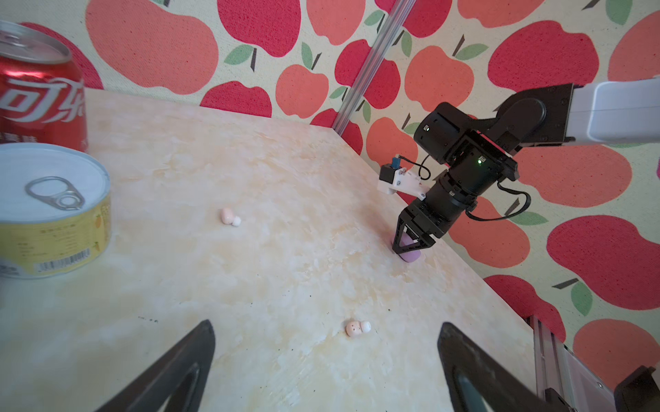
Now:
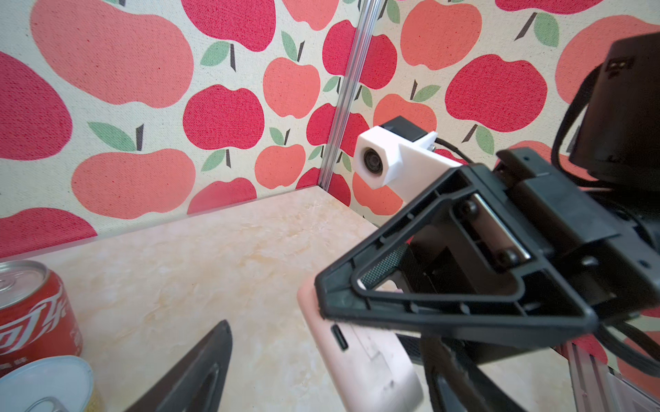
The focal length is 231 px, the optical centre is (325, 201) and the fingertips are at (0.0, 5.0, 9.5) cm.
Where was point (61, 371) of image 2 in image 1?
[76, 163]
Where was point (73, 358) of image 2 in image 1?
[88, 157]
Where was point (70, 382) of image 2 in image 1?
[85, 175]
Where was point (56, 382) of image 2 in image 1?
[70, 170]
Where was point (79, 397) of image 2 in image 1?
[95, 191]
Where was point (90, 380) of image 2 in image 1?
[106, 182]
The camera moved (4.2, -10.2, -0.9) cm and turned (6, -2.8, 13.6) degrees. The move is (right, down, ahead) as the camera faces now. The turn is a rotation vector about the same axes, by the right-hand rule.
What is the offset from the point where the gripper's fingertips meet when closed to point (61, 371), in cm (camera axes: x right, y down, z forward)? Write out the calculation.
In image 1: (76, 163)
Lens distortion: small, but non-square pixels can throw off triangulation
Depth ≈ 19.8 cm
Right of the camera ≈ -22.7 cm
Down from the camera ≈ 13.7 cm
From the fingertips = (right, down, depth) - fingertips = (-22.7, 13.7, 19.8) - (0.0, 5.0, 9.5) = (-22.7, 8.7, 10.3) cm
If I closed now, would that point be between the fingertips? no
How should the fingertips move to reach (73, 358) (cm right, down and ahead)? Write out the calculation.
In image 1: (88, 157)
Lens distortion: small, but non-square pixels can throw off triangulation
Depth ≈ 20.6 cm
Right of the camera ≈ -22.5 cm
Down from the camera ≈ 13.2 cm
From the fingertips = (right, down, depth) - fingertips = (-22.5, 13.2, 20.6) - (0.0, 5.0, 9.5) = (-22.5, 8.2, 11.1) cm
If I closed now, would that point be between the fingertips? no
